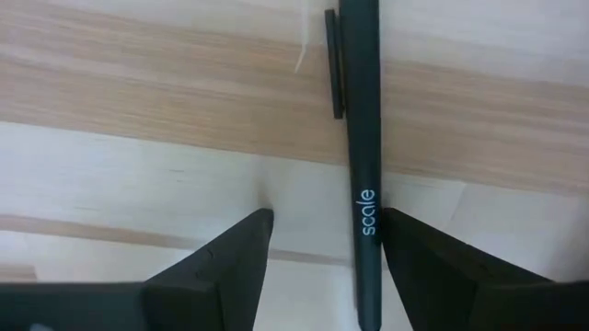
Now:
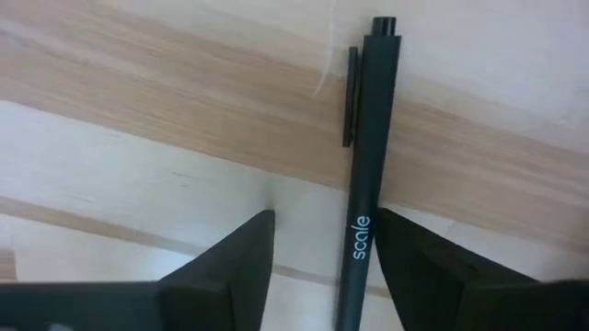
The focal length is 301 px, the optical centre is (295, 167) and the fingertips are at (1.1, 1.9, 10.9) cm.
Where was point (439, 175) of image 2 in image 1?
[446, 136]
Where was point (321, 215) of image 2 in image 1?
[325, 195]
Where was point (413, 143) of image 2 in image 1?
[412, 106]
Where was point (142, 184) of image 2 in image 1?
[140, 185]
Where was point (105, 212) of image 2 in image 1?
[110, 219]
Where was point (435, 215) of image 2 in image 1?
[445, 180]
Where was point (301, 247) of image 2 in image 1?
[308, 232]
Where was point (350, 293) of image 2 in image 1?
[366, 274]
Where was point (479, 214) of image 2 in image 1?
[497, 173]
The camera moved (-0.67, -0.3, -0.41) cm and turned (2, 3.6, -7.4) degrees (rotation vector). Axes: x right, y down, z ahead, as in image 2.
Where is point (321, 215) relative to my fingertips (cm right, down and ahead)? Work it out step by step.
Match in image 1: (325, 195)
Lens distortion: small
Corrected for the turn = (325, 195) rotated by (-2, -3.6, 7.4) degrees = (302, 208)
Disparity in x = 302 - 321 = -19 px
Pixels from centre = 302 - 295 = 7 px
Depth = (focal length × move right - pixels from centre × move ahead) / disparity = (301 × (-0.67) - 7 × (-0.41)) / (-19) = (-201.67 - (-2.87)) / (-19) = -198.8 / (-19) = 10.5 cm
Right of the camera = (x - centre x) × depth / focal length = (321 - 295) × 10.5 / 301 = 0.9 cm
Down from the camera = (y - centre y) × depth / focal length = (215 - 167) × 10.5 / 301 = 1.7 cm
From the fingertips = (right, down, depth) - fingertips = (0.9, 1.7, 10.5) - (1.1, 1.9, 10.9) = (-0.2, -0.2, -0.4) cm
If I closed now, would that point be between the fingertips? yes
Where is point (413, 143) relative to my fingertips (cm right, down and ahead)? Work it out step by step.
Match in image 1: (412, 106)
Lens distortion: small
Corrected for the turn = (412, 106) rotated by (-2, -3.6, 7.4) degrees = (396, 132)
Disparity in x = 396 - 413 = -17 px
Pixels from centre = 396 - 295 = 101 px
Depth = (focal length × move right - pixels from centre × move ahead) / disparity = (301 × (-0.67) - 101 × (-0.41)) / (-17) = (-201.67 - (-41.41)) / (-17) = -160.26 / (-17) = 9.4 cm
Right of the camera = (x - centre x) × depth / focal length = (413 - 295) × 9.4 / 301 = 3.7 cm
Down from the camera = (y - centre y) × depth / focal length = (143 - 167) × 9.4 / 301 = -0.7 cm
From the fingertips = (right, down, depth) - fingertips = (3.7, -0.7, 9.4) - (1.1, 1.9, 10.9) = (2.6, -2.6, -1.5) cm
If I closed now, would that point be between the fingertips? no
